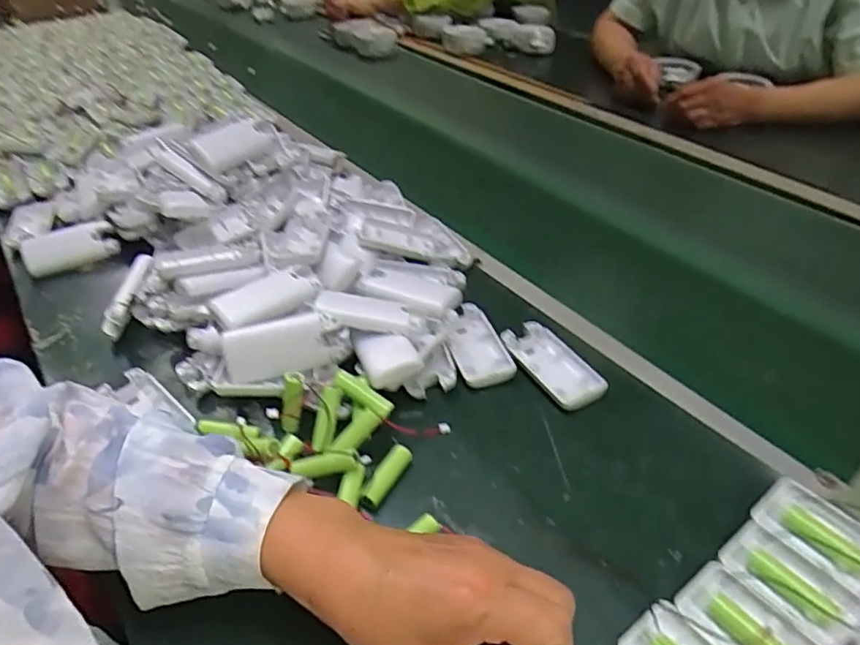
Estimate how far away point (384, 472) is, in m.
0.407
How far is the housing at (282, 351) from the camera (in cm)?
46.8
